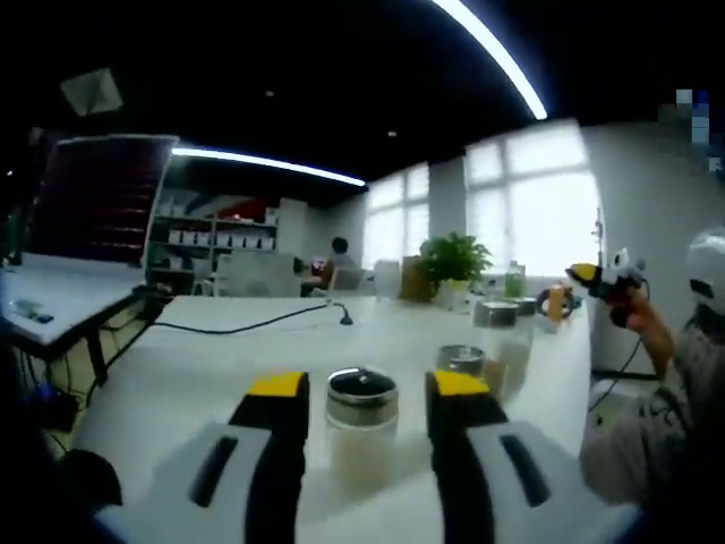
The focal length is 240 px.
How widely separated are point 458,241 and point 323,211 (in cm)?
523.5

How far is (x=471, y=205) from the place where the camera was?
2796mm

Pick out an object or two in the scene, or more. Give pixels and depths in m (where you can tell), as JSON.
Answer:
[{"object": "potted plant", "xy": [452, 258], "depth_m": 1.061}, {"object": "white worktop", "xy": [204, 374], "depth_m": 0.244}, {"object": "black cable", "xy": [242, 329]}, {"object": "seasoning bottle", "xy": [363, 431]}]

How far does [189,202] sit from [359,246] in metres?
4.05

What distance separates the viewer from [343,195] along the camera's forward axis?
5725 millimetres

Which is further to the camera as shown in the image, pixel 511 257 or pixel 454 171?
pixel 454 171

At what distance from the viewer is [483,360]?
0.17m

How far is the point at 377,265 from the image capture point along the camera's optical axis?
4.118 ft

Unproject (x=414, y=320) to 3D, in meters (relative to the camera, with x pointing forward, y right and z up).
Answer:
(0.754, 0.148, -0.171)

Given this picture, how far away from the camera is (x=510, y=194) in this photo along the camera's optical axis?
2323 mm

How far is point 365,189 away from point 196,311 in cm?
473.1

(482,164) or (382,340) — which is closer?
(382,340)

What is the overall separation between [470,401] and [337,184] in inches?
220.14

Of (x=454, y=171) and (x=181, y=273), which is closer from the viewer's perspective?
(x=454, y=171)

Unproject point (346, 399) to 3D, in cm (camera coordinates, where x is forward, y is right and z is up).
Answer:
(10.7, -1.2, -6.7)

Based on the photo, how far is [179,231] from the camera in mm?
3788

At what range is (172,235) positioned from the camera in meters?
3.69

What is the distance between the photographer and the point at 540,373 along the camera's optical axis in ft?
0.93
